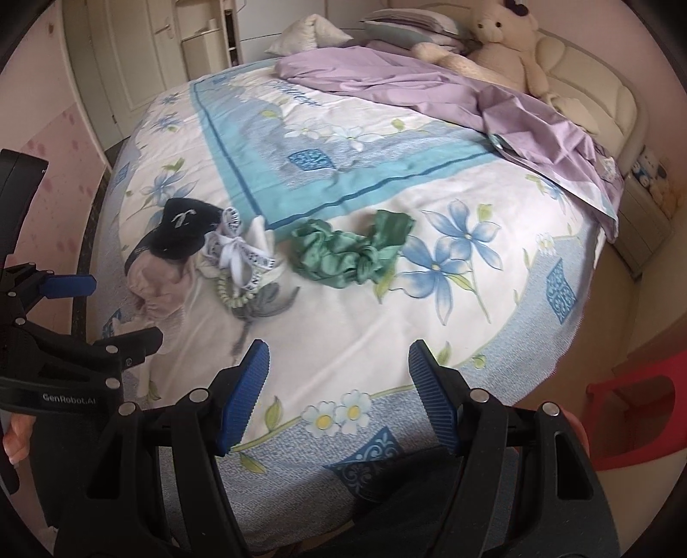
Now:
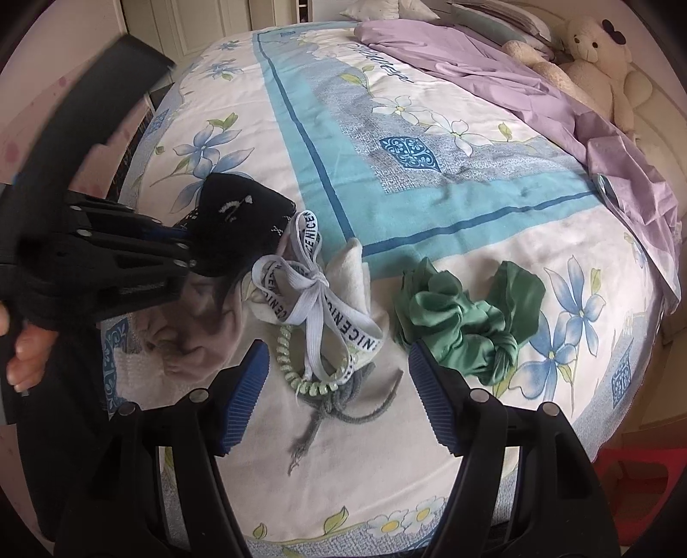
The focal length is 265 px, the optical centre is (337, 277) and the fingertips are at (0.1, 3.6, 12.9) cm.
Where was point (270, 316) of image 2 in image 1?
[214, 272]
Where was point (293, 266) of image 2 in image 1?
[222, 235]
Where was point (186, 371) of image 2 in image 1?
[161, 307]
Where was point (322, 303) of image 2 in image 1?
[238, 248]
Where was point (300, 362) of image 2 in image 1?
[231, 290]
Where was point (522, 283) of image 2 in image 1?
[391, 219]
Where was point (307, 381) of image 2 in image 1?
[235, 298]
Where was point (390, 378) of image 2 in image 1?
[292, 292]
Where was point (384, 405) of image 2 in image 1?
[288, 308]
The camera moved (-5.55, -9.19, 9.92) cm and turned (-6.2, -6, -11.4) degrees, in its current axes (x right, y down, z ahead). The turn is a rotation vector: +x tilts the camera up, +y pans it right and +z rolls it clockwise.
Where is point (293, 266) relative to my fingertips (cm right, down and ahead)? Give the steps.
Match in image 1: (222, 235)
Lens distortion: too large to triangulate
Depth ≈ 18.5 cm
Right of the camera = (x − centre x) × depth ÷ focal length = (293 − 337) × 18.5 ÷ 265 = -3.1 cm
Down from the camera = (y − centre y) × depth ÷ focal length = (266 − 277) × 18.5 ÷ 265 = -0.8 cm
From the fingertips = (right, down, depth) − fingertips = (-3.1, -0.8, 18.5) − (0.1, 3.6, 12.9) = (-3.2, -4.4, 5.6) cm
Would the fingertips close on that exact spot? no
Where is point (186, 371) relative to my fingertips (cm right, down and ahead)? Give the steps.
Match in image 1: (161, 307)
Lens distortion: too large to triangulate
Depth ≈ 14.6 cm
Right of the camera ≈ -9.9 cm
Down from the camera ≈ 6.2 cm
From the fingertips = (right, down, depth) − fingertips = (-9.9, 6.2, 14.6) − (0.1, 3.6, 12.9) = (-10.0, 2.6, 1.7) cm
Would the fingertips close on that exact spot? no
